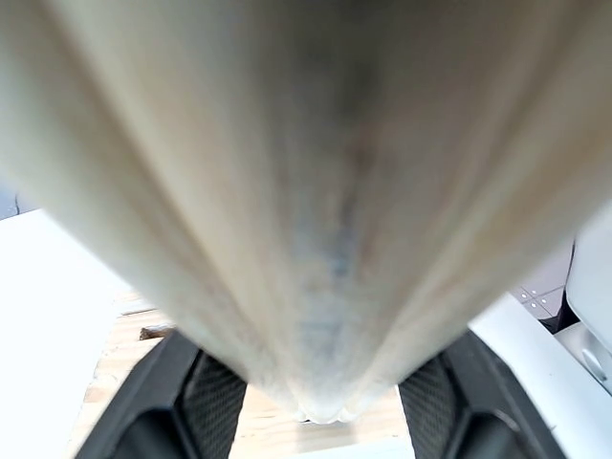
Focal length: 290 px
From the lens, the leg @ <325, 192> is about 1.8 inches away.
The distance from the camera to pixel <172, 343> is 2.5 inches.
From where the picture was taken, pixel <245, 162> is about 1.7 inches away.
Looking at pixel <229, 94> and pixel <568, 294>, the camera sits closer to pixel <229, 94>.
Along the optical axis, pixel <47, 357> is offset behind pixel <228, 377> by 7.9 inches.
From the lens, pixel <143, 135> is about 1.7 inches away.
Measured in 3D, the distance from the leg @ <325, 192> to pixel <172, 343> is 1.9 inches.
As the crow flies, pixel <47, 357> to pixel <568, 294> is 17.6 inches.
